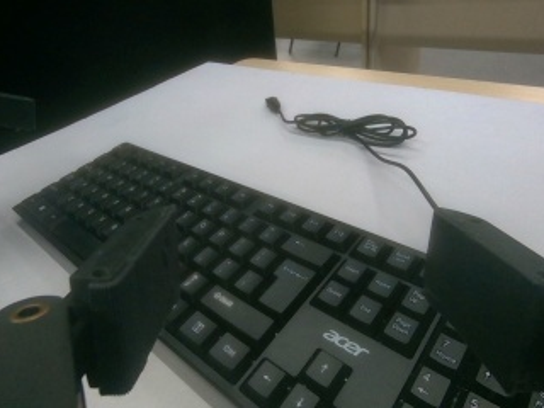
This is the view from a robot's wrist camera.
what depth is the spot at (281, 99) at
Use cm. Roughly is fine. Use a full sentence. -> The distance between the lens and the spot at (281, 99) is 48 centimetres.
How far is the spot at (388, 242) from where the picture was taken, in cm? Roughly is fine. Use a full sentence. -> Measured from the camera, the spot at (388, 242) is 23 centimetres away.
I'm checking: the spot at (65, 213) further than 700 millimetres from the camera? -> no
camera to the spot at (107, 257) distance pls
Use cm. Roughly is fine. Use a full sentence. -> The spot at (107, 257) is at a depth of 7 centimetres.
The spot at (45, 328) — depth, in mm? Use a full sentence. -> From the viewpoint of this photo, the spot at (45, 328) is 60 millimetres away.
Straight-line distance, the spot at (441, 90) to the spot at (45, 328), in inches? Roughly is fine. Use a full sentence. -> A string stretched from the spot at (441, 90) to the spot at (45, 328) would measure 18 inches.
